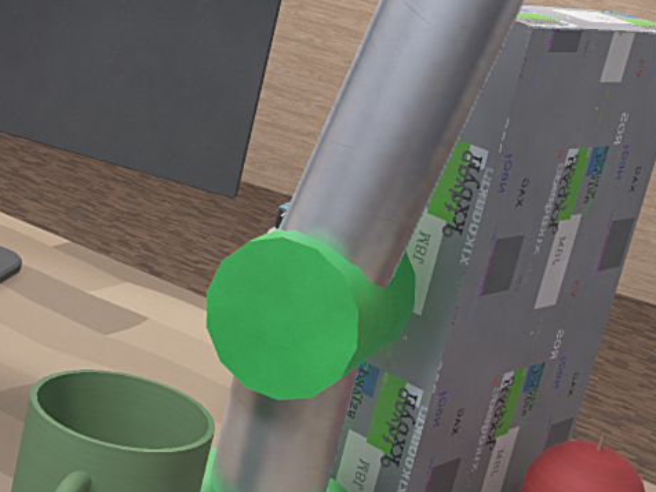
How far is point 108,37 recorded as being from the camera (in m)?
1.040

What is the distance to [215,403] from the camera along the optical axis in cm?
102.1

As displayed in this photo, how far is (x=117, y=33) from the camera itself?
1.038 m

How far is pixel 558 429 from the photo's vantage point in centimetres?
100.0

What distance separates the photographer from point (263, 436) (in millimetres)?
792

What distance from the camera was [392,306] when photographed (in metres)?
0.794

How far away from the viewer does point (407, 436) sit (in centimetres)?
85.9

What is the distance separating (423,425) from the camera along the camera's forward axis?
85.2 cm

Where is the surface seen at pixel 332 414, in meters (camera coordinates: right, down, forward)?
(0.002, 0.086, 0.795)

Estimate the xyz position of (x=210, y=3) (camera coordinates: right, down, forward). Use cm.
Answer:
(-7.8, -16.0, 102.0)

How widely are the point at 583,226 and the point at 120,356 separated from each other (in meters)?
0.334
